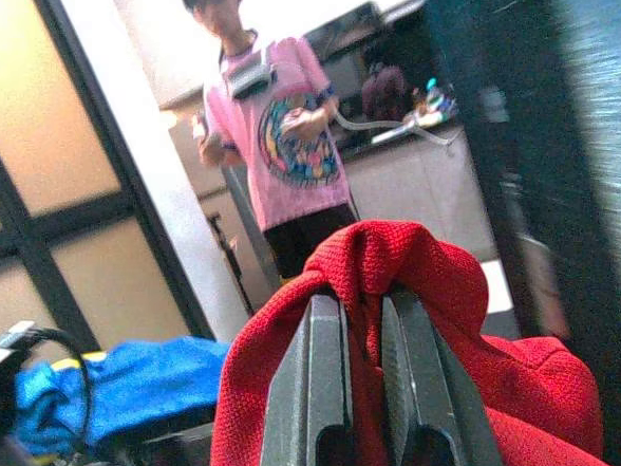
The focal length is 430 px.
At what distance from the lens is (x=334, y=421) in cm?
6.7

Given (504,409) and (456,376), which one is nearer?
(456,376)

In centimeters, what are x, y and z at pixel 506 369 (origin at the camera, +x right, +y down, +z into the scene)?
(4.9, 3.4, 10.7)

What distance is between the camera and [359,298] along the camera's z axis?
0.096m

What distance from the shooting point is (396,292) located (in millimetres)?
94

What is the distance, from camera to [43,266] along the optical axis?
1.045 m

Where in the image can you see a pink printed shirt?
[285,134]

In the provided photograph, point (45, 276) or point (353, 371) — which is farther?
point (45, 276)

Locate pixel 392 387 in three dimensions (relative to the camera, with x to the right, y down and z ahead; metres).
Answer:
(0.016, 0.029, 0.081)

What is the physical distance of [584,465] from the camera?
8.8 centimetres

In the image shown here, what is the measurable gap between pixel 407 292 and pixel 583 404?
0.065 m

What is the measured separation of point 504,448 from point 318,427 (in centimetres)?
3.9

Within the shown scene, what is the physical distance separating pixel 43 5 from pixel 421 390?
152.4cm

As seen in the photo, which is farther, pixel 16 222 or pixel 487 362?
pixel 16 222

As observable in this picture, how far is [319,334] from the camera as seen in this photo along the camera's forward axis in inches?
3.24

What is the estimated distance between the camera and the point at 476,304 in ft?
0.351

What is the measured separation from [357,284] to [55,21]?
147.8 cm

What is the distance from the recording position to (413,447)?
0.229ft
